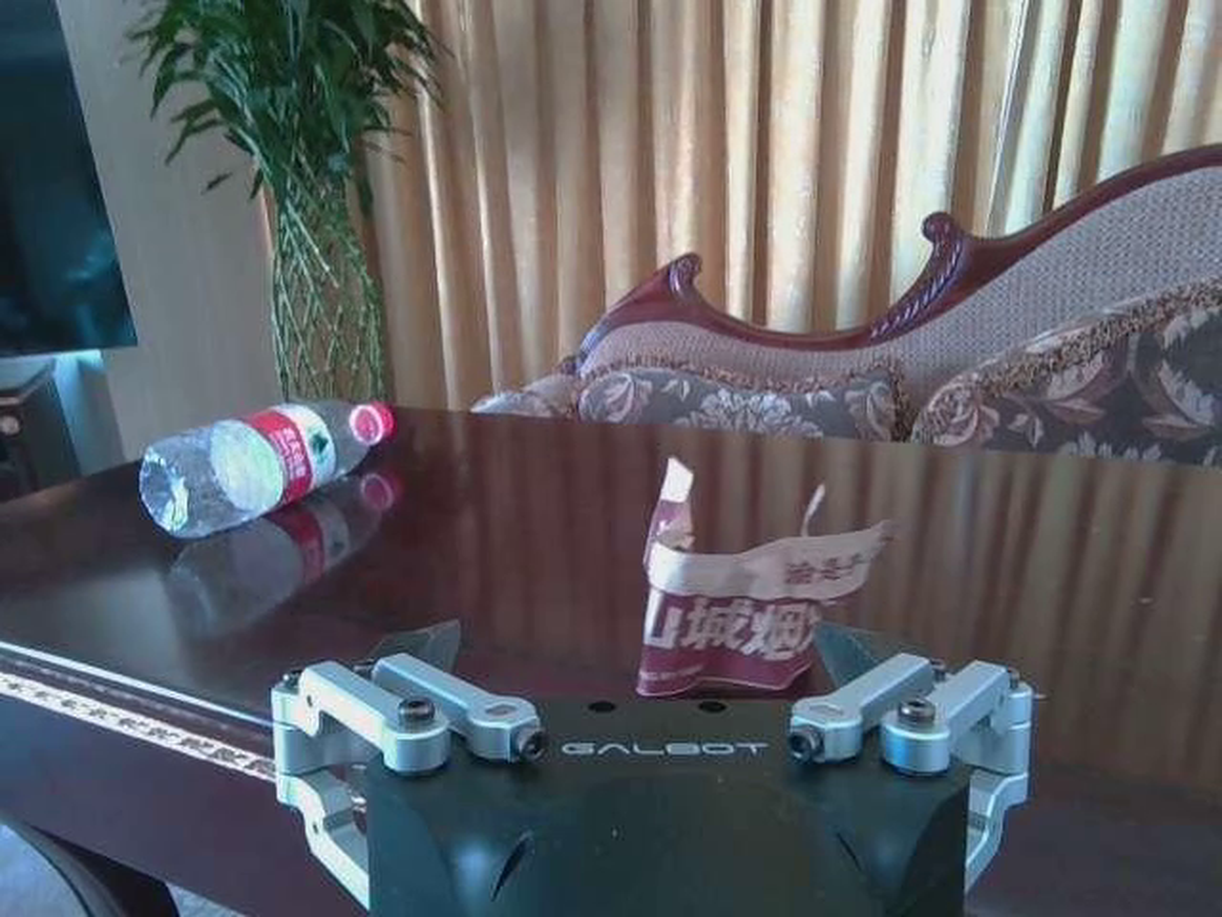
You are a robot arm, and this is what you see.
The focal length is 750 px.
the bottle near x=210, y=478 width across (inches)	2.5
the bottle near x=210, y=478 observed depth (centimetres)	46.2
